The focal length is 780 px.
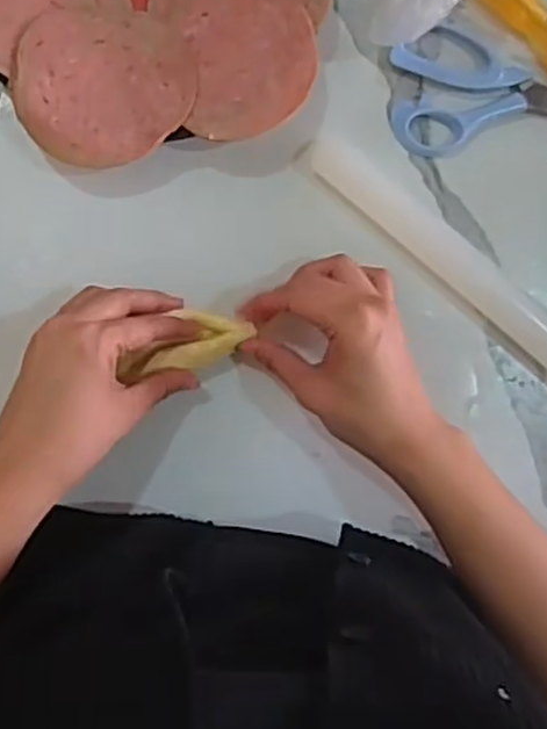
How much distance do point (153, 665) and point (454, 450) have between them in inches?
7.95

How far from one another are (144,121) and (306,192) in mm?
109

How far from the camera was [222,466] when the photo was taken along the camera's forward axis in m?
0.471

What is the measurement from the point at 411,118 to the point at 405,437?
195mm

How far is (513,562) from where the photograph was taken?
1.321ft

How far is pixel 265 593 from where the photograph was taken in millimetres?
342

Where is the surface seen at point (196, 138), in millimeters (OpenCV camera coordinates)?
(-44, -130, 434)

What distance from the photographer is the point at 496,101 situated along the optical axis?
1.545 feet

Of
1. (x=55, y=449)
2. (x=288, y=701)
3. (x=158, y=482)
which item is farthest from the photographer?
(x=158, y=482)

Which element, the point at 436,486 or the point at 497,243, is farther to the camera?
the point at 497,243

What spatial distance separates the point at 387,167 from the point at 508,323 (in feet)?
0.389

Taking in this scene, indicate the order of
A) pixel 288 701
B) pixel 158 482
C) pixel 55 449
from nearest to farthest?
pixel 288 701
pixel 55 449
pixel 158 482

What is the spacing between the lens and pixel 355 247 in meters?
0.478

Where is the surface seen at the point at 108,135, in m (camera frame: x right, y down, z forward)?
(-0.093, -0.130, 0.423)

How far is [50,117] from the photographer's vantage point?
0.417 metres

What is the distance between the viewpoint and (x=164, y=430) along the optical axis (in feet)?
1.532

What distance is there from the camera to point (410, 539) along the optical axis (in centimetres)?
47.9

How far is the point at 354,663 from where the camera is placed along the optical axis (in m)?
0.299

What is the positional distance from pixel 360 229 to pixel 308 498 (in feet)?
0.532

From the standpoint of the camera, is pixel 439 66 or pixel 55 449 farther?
pixel 439 66

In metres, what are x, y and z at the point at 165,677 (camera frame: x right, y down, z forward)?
(-0.035, 0.097, 0.265)

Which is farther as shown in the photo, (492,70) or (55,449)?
(492,70)

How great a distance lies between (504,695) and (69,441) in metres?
0.214
